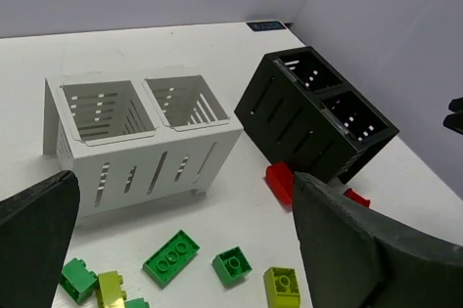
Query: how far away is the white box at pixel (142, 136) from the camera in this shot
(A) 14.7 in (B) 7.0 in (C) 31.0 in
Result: (A) 14.7 in
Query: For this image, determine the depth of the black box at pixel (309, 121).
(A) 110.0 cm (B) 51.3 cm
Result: (B) 51.3 cm
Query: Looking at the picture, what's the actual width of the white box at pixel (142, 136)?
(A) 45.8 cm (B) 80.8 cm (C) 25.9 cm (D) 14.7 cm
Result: (D) 14.7 cm
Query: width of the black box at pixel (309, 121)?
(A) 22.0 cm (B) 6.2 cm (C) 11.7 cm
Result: (A) 22.0 cm
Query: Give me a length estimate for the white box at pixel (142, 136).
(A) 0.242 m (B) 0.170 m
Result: (A) 0.242 m
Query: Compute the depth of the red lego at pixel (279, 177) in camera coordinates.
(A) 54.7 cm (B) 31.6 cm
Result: (A) 54.7 cm
